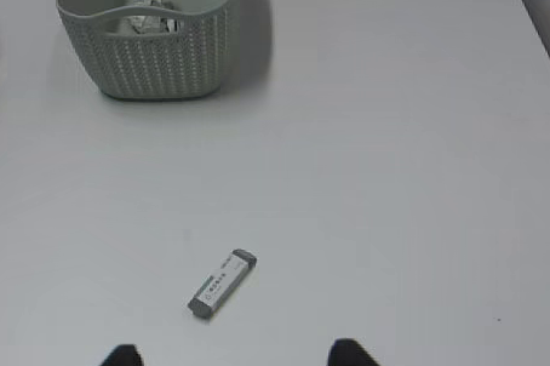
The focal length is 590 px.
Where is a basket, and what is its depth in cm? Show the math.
Location: (182, 63)
Edges: (74, 47), (234, 47)
Size in the image = 234 - 74 = 160 px
Physical size ≈ 13.2 cm
Depth = focal length × physical size / size in the image = 590 × 13.2 / 160 = 48.7 cm
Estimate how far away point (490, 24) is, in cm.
58.0
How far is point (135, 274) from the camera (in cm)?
42.6
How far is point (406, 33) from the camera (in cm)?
57.8
